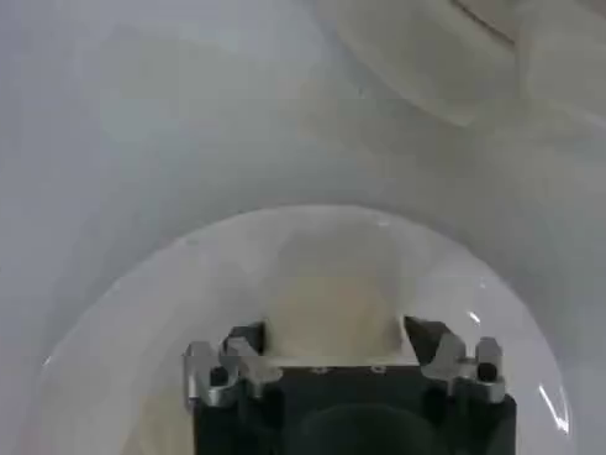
Does the gap between the lens and the surface at x=206, y=189 exceed 10 cm? Reply YES or NO.
YES
The surface at x=159, y=160 is how far from the camera? Use cm.
Estimated at 22.4 cm.
How far off is the surface at x=483, y=141 from the surface at x=206, y=189? Use cm.
Just about 17.2 cm.
Please report the distance between the lens and the surface at x=5, y=88. Use cm.
I'd say 21.6 cm.
How far back from the lens is the surface at x=483, y=141? Use cm.
About 24.9 cm.
Please estimate how far the surface at x=82, y=220 lies from the surface at x=101, y=216. Use cm.
About 1.0 cm apart.
Estimate how far the surface at x=159, y=160 lies from the surface at x=5, y=88 in the physical scene. Use cm.
~8.6 cm
How far back from the lens is the surface at x=101, y=216? Use cm.
It's about 21.9 cm away.
